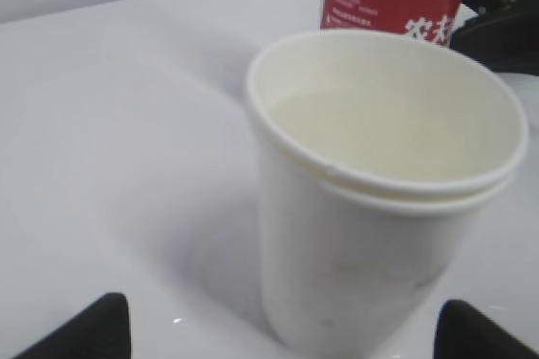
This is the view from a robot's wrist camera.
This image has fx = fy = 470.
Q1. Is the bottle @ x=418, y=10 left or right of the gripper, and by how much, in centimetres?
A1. right by 4.5 cm

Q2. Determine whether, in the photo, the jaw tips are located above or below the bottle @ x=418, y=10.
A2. below

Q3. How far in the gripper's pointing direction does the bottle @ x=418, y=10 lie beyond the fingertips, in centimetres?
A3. 7.4 cm

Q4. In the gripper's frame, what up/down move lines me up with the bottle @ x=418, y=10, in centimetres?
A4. up by 7.4 cm

